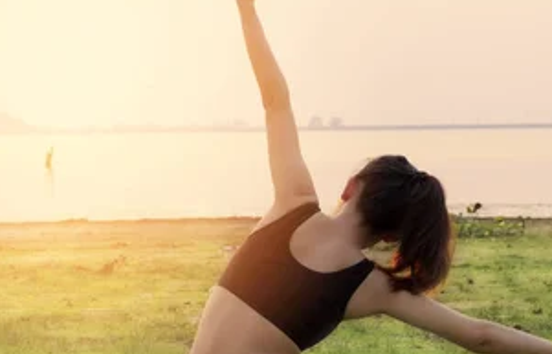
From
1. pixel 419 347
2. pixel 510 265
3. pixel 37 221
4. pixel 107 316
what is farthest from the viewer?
pixel 37 221

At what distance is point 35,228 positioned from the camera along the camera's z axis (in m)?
39.1

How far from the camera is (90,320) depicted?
14.5 metres

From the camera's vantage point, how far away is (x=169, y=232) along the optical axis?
116ft

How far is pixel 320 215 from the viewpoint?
6679 mm

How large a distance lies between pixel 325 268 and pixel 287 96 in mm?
1047

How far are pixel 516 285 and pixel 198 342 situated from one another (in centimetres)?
1212

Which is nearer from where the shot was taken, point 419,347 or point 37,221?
point 419,347

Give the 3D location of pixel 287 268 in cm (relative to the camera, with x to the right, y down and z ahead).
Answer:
(6, 47, 660)

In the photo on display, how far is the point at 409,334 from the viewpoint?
13.2m

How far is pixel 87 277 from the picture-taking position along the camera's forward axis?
19891 mm

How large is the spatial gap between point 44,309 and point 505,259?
9566 millimetres

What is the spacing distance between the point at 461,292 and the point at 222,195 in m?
50.2

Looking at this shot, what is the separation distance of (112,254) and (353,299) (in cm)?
1970

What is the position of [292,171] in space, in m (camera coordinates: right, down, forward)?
(0.09, -0.03, 6.75)

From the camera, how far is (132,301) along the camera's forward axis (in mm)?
16569

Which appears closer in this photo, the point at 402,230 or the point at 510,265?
the point at 402,230

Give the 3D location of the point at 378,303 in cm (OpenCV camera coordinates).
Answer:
(54, 66, 663)

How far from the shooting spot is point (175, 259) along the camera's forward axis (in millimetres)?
23870

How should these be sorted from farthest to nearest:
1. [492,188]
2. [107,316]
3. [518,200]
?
1. [492,188]
2. [518,200]
3. [107,316]

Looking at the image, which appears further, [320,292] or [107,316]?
[107,316]

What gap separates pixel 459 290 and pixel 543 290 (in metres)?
1.17

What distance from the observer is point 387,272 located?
6.61 meters
